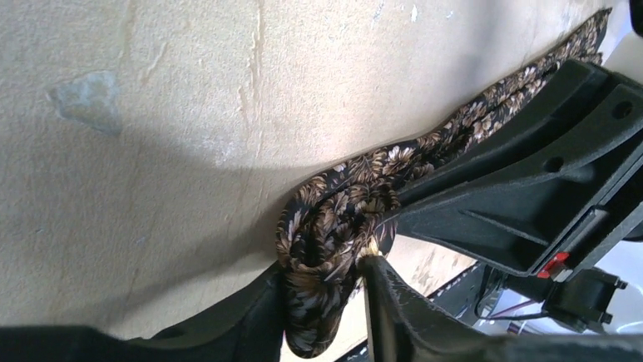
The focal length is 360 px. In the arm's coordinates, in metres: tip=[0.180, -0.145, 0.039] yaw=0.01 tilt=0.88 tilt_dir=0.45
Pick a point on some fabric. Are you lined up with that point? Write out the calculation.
Fabric: pixel (333, 230)
Where the gripper would land if it went straight down: (333, 263)
Error right in the image ~ 0.011 m
Error up in the image ~ 0.006 m
Image right, in the arm's axes = (cos(yaw), sin(yaw)) = (cos(0.01), sin(0.01)) = (1.000, 0.010)
Image up, in the arm's axes = (-sin(yaw), cos(yaw)) = (-0.010, 1.000)
Move = error right * image right + error up * image up = 0.011 * (1.000, 0.010) + 0.006 * (-0.010, 1.000) = (0.011, 0.006) m
New position = tip + move = (0.180, -0.145) + (0.011, 0.006) = (0.191, -0.139) m
Length of the move = sqrt(0.011**2 + 0.006**2) = 0.013 m
Lined up (within 0.02 m)? 0.013 < 0.02, so yes
